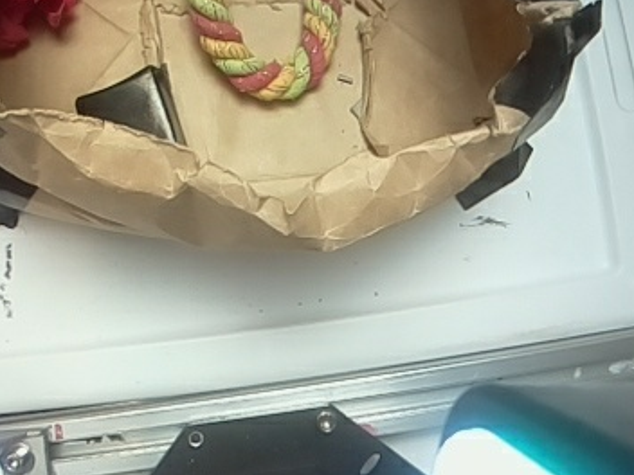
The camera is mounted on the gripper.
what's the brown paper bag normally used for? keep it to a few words carrying or holding items
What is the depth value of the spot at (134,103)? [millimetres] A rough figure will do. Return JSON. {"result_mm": 251}
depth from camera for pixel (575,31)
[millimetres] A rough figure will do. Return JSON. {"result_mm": 191}
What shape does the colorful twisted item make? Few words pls a loop or ring
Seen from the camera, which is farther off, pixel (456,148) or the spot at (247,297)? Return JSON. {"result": "spot at (247,297)"}
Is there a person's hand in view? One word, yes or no No
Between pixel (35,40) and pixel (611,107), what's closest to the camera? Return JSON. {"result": "pixel (35,40)"}
